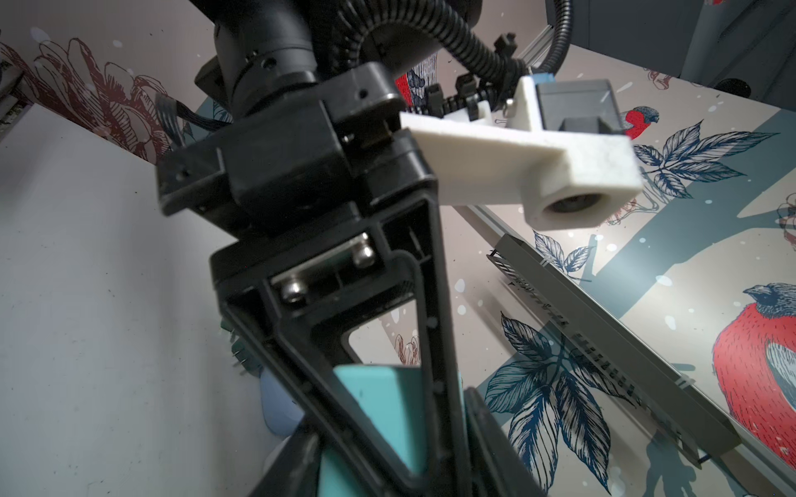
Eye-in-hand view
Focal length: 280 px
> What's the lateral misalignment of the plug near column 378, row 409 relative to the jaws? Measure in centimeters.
left 0.4 cm
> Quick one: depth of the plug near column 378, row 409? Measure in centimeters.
7.6 cm
